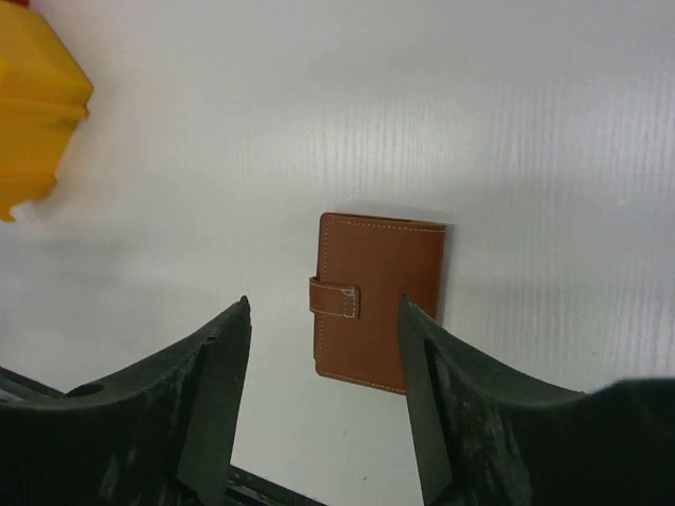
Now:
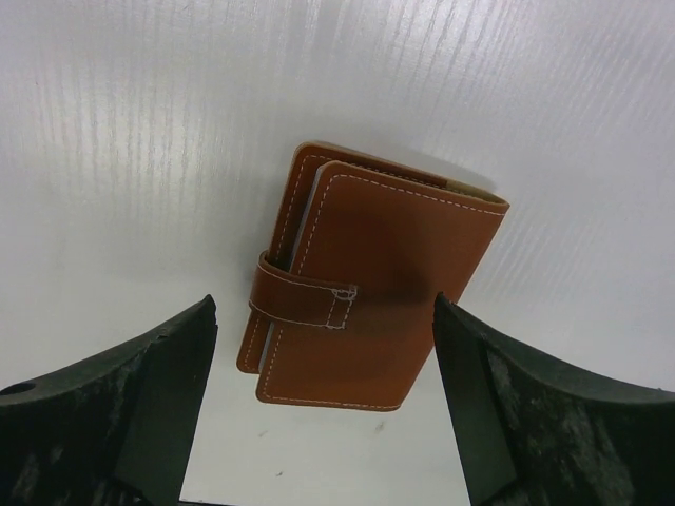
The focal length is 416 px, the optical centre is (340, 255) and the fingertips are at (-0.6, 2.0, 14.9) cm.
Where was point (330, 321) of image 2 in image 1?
[345, 312]
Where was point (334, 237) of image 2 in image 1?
[337, 257]
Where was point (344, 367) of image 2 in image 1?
[363, 349]
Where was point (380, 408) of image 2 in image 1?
[399, 391]
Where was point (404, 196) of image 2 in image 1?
[370, 228]
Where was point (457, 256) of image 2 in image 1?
[419, 262]
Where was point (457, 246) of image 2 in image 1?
[416, 255]
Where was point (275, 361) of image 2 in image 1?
[322, 342]
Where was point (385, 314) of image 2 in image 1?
[379, 307]
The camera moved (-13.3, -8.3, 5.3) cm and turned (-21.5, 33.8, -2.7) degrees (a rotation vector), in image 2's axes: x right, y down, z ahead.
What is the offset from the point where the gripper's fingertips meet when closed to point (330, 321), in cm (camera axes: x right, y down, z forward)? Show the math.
In image 1: (345, 312)
Lens distortion: small
Corrected for the turn = (345, 312) rotated by (21.5, -33.8, 2.7) degrees = (63, 137)
Shift in x = 63 - 330 = -267 px
Pixels from centre = 63 - 340 = -277 px
Depth = (focal length * move right - pixels from centre * move ahead) / shift = (416 * (-13.3) - (-277) * 5.3) / (-267) = (-5532.8 - (-1468.1)) / (-267) = -4064.7 / (-267) = 15.2 cm
Right of the camera = (x - centre x) * depth / focal length = (330 - 340) * 15.2 / 416 = -0.4 cm
Down from the camera = (y - centre y) * depth / focal length = (321 - 255) * 15.2 / 416 = 2.4 cm
From the fingertips = (right, down, depth) - fingertips = (-0.4, 2.4, 15.2) - (-0.6, 2.0, 14.9) = (0.2, 0.4, 0.3) cm
Between the fingers? yes
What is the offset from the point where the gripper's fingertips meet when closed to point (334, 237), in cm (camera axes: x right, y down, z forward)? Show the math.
In image 1: (337, 257)
Lens distortion: small
Corrected for the turn = (337, 257) rotated by (21.5, -33.8, 2.7) degrees = (45, 62)
Shift in x = 45 - 334 = -289 px
Pixels from centre = 45 - 340 = -295 px
Depth = (focal length * move right - pixels from centre * move ahead) / shift = (416 * (-13.3) - (-295) * 5.3) / (-289) = (-5532.8 - (-1563.5)) / (-289) = -3969.3 / (-289) = 13.7 cm
Right of the camera = (x - centre x) * depth / focal length = (334 - 340) * 13.7 / 416 = -0.2 cm
Down from the camera = (y - centre y) * depth / focal length = (237 - 255) * 13.7 / 416 = -0.6 cm
From the fingertips = (right, down, depth) - fingertips = (-0.2, -0.6, 13.7) - (-0.6, 2.0, 14.9) = (0.4, -2.6, -1.2) cm
Between the fingers? no
